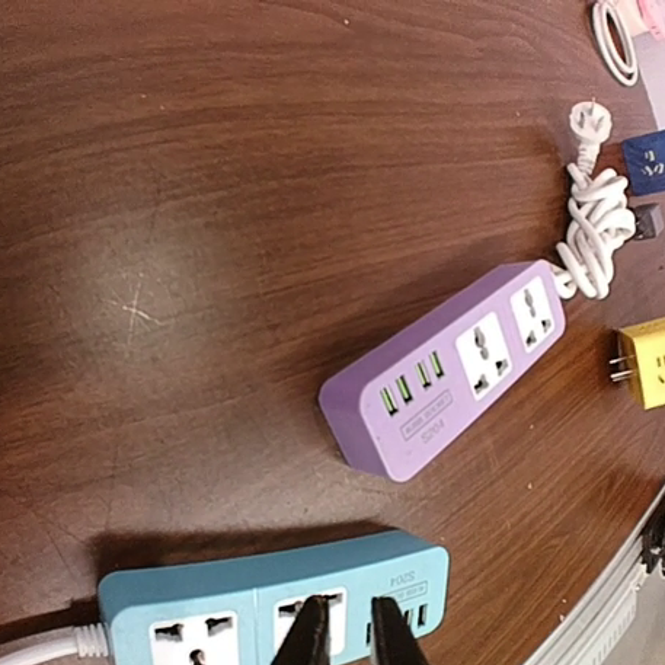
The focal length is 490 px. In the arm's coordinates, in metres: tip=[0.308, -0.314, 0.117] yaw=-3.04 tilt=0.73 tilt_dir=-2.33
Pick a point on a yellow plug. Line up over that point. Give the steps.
Yellow plug: pixel (651, 345)
Where the gripper would land: (193, 500)
Offset right in the picture ≈ 0.346 m
Offset up in the picture ≈ 0.075 m
Picture right, in the arm's axes = (cos(yaw), sin(yaw)) = (cos(-3.04), sin(-3.04)) = (-0.995, -0.101)
Picture up, in the arm's axes = (-sin(yaw), cos(yaw)) = (0.101, -0.995)
Move = offset right * picture right + offset up * picture up = 0.346 * (-0.995, -0.101) + 0.075 * (0.101, -0.995) = (-0.337, -0.110) m
Goal = tip + move = (0.308, -0.314) + (-0.337, -0.110) = (-0.029, -0.424) m
Distance to move = sqrt((-0.337)^2 + (-0.110)^2) = 0.354 m
Lined up before the move (within 0.02 m)? 0.354 >= 0.02, so no
